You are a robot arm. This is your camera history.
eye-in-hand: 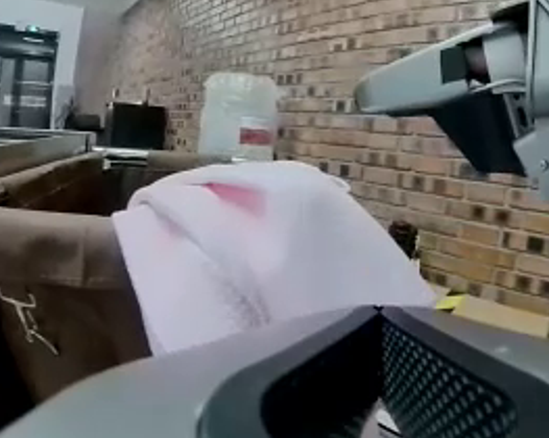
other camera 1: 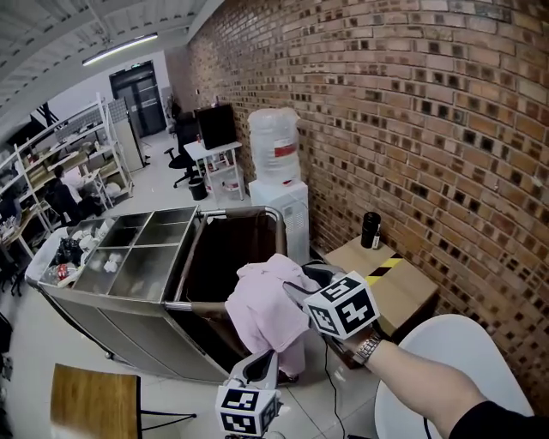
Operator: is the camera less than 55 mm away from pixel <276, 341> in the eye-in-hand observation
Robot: Nope
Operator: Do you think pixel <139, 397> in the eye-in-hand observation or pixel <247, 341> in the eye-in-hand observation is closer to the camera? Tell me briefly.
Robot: Pixel <139, 397> in the eye-in-hand observation, it seems.
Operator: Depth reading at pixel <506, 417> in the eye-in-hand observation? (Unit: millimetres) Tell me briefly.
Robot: Approximately 50 mm.
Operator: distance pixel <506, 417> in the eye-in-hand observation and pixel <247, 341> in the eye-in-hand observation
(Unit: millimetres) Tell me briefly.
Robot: I'd say 70 mm.
